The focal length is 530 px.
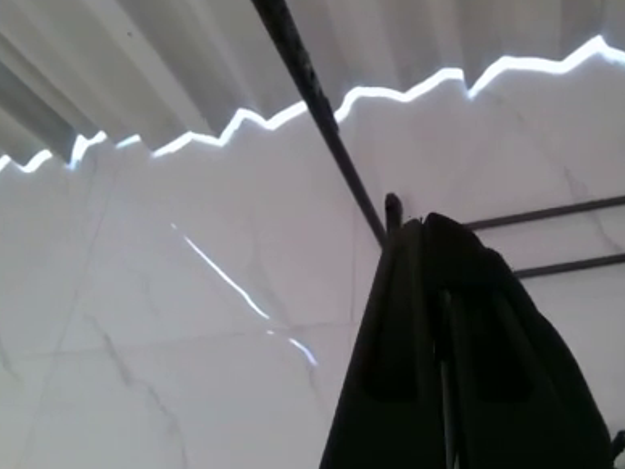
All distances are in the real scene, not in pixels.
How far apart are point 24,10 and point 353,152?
34.42 inches

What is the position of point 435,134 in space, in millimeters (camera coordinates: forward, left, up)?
(1353, -323, 260)

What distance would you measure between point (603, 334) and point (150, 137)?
1.37 metres

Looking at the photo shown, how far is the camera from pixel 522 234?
1119 millimetres

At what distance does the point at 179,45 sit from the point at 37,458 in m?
1.04

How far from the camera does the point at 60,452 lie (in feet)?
3.97

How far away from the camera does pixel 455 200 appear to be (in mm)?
1227

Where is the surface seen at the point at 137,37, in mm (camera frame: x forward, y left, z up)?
(1422, 438, 500)

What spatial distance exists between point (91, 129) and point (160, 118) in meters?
0.26

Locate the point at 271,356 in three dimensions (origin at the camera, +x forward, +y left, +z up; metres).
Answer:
(1.165, 0.086, -0.268)

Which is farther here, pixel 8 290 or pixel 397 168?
pixel 8 290

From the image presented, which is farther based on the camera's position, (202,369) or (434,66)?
(434,66)

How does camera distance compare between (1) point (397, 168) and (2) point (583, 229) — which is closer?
(2) point (583, 229)

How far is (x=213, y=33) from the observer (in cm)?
141.3

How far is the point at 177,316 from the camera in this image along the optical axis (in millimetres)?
1310

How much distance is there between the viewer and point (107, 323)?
1370 millimetres

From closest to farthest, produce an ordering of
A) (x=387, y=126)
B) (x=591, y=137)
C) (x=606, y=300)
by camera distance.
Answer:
1. (x=606, y=300)
2. (x=591, y=137)
3. (x=387, y=126)

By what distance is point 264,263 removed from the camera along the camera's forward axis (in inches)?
51.50

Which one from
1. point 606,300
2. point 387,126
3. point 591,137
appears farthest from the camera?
point 387,126

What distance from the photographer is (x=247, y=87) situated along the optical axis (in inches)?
60.88

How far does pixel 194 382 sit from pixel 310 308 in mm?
302

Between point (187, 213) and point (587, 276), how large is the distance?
1.02 meters

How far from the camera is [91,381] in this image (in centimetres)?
129.0
